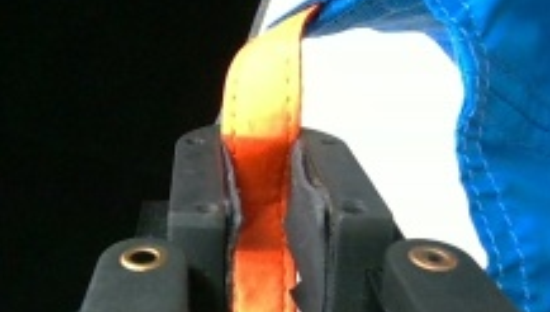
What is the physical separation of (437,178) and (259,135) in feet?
1.16

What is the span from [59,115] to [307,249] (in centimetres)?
115.3

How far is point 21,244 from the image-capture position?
1.17 metres

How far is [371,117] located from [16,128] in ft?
2.81

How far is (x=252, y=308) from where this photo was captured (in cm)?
13.0

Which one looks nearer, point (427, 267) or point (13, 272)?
point (427, 267)

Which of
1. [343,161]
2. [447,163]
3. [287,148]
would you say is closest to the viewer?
[343,161]

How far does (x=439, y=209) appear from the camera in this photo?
438mm

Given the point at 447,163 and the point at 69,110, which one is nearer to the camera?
the point at 447,163

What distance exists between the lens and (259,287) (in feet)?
0.42

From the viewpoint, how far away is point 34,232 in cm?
118.1

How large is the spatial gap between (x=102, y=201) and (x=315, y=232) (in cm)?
124.2

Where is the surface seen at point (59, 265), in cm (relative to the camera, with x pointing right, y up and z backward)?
(-50.0, -25.4, -123.9)

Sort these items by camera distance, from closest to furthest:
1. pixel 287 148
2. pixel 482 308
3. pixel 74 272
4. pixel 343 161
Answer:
pixel 482 308 → pixel 343 161 → pixel 287 148 → pixel 74 272

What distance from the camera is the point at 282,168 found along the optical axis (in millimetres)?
119

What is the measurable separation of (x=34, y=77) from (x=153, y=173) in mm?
369

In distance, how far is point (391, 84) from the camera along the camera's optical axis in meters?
0.50

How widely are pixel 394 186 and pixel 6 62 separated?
0.88 m

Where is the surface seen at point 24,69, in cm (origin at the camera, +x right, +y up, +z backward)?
(-51.2, 17.5, -106.8)

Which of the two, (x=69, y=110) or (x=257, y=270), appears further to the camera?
(x=69, y=110)

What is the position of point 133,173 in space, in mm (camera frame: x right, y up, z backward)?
(-338, -43, -1283)

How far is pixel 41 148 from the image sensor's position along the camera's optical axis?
1.14 meters

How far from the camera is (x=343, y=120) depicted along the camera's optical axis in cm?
52.8
